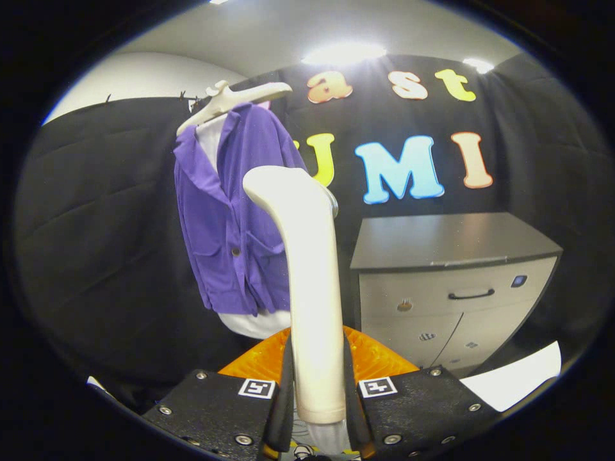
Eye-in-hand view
the white garment at <255, 323> / the square black-and-white tag at <257, 388> distance: 511mm
larger camera distance the white garment at <255, 323> or the garment steamer at <310, 275>: the white garment
greater camera distance (the square black-and-white tag at <257, 388>, the point at <252, 303>): the point at <252, 303>
depth order the point at <227, 228> vs the point at <319, 323> - farther: the point at <227, 228>
deeper object, the point at <405, 242> vs the point at <211, 334>: the point at <211, 334>
nearest pick (the point at <453, 305>, the point at <172, 113>): the point at <453, 305>
